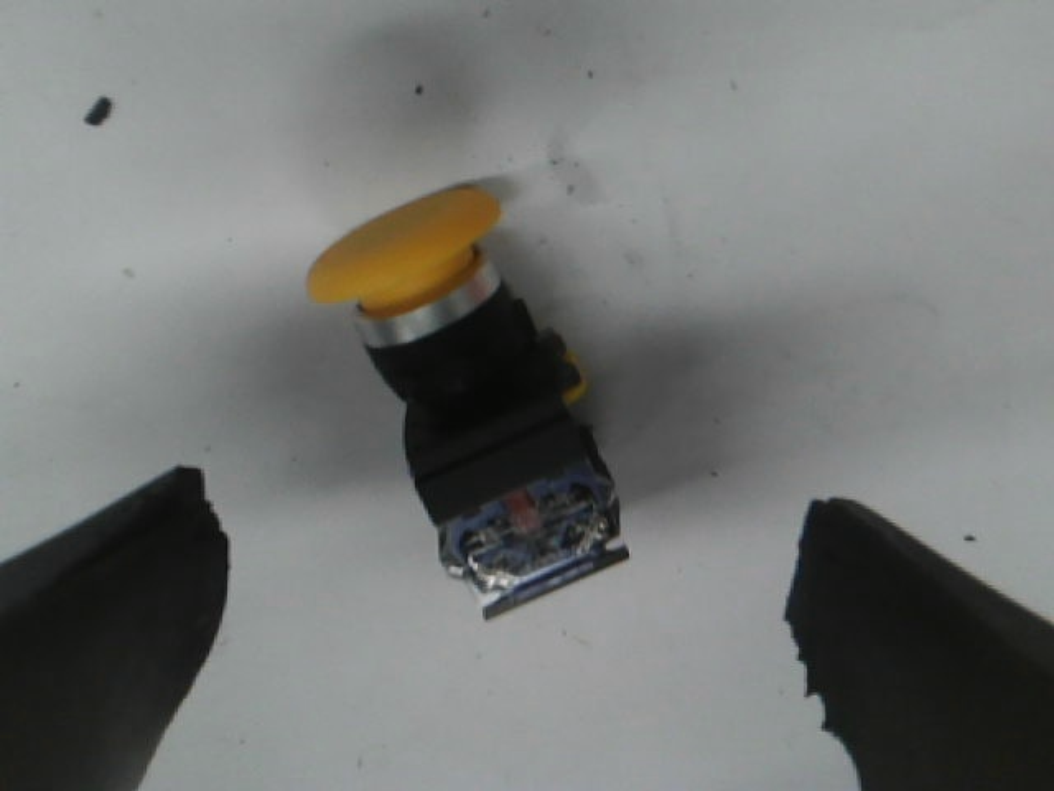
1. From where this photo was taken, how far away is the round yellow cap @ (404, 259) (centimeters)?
Roughly 13.5 cm.
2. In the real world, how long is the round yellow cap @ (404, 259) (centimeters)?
Roughly 3.5 cm.
